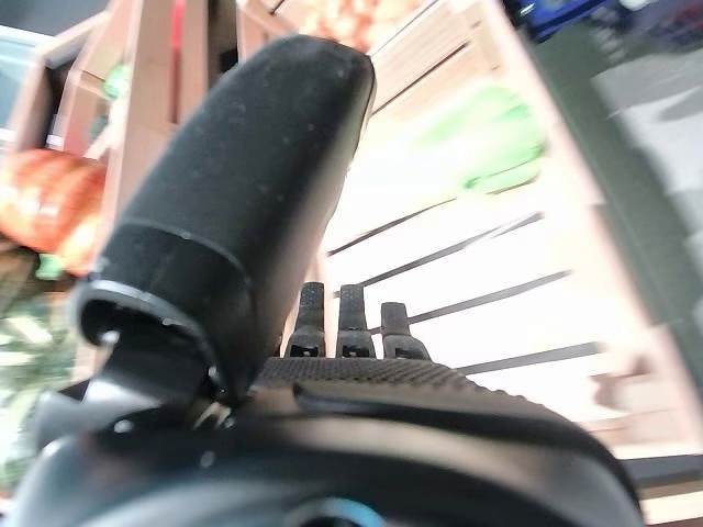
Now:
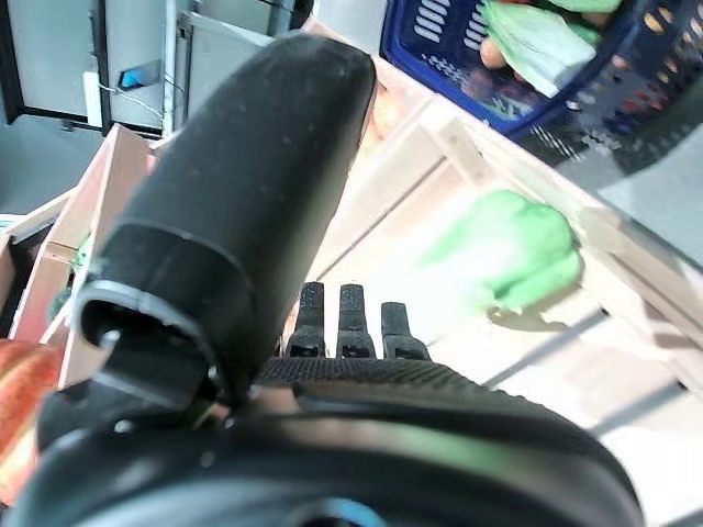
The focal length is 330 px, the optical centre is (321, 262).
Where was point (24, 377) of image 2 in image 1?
[87, 181]
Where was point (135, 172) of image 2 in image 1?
[167, 7]
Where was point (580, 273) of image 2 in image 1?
[540, 174]
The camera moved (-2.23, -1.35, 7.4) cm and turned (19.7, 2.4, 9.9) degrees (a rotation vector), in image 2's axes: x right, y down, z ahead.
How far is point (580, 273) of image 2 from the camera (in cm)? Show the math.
Match in image 1: (540, 174)
Lens distortion: small
Without the rotation = (540, 174) rotated by (-19.7, -2.4, -9.9) degrees = (503, 257)
Shift in x = 503 - 580 = -77 px
Pixels from centre = 503 - 321 = 182 px
Depth = (focal length · move right - pixels from centre · move ahead) / shift = (330 · (-2.23) - 182 · 7.4) / (-77) = (-735.9 - 1346.8) / (-77) = -2082.7 / (-77) = 27.0 cm
